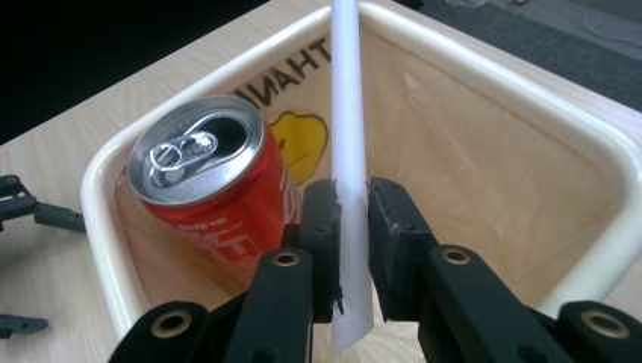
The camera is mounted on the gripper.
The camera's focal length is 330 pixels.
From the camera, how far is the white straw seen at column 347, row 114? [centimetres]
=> It's roughly 11 centimetres from the lens.
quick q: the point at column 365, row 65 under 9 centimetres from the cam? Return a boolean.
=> False
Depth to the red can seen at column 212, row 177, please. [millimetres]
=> The depth is 117 millimetres.
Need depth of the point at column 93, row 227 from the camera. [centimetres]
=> Approximately 12 centimetres.
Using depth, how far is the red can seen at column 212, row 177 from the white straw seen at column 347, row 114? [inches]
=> Best guess: 2 inches.
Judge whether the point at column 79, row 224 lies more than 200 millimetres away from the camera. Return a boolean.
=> True
